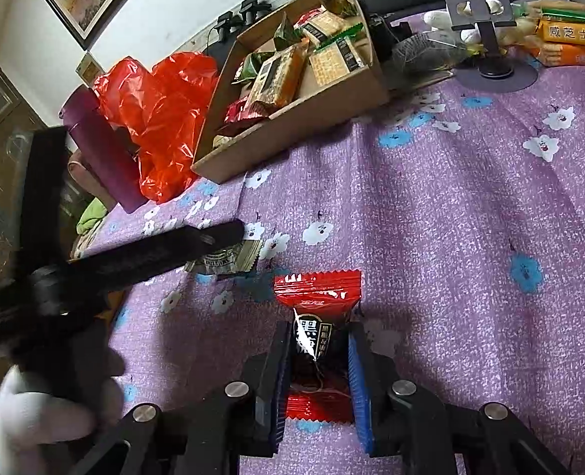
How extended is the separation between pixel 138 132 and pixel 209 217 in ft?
0.62

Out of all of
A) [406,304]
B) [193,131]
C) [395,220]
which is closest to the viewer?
[406,304]

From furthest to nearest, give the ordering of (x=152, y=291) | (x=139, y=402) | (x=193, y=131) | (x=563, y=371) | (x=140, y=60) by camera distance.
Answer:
(x=140, y=60)
(x=193, y=131)
(x=152, y=291)
(x=139, y=402)
(x=563, y=371)

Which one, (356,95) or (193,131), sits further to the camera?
(193,131)

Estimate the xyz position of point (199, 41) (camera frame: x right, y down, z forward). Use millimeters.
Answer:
(-600, -1219, 1577)

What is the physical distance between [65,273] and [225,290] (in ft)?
0.41

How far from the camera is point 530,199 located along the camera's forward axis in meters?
0.13

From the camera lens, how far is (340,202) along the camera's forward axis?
204 millimetres

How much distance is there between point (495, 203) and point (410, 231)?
5.1 centimetres

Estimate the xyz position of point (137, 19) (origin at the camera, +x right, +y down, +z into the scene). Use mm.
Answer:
(-1064, -1459, 1483)

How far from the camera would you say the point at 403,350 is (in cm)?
12.3

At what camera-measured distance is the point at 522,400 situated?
8.0 cm

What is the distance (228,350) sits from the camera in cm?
18.1

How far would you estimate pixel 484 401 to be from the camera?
88mm

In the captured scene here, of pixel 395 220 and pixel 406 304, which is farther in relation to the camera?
pixel 395 220

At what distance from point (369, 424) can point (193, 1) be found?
2.03 meters

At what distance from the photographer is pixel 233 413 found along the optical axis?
0.230 ft

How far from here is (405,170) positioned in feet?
0.62

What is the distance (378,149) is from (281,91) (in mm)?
133

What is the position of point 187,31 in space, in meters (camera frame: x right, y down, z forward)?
(-0.676, -1.288, 1.530)

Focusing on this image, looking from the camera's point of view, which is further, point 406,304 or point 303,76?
point 303,76

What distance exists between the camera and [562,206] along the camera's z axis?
0.11 m

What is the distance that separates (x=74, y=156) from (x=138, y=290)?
129.2 centimetres
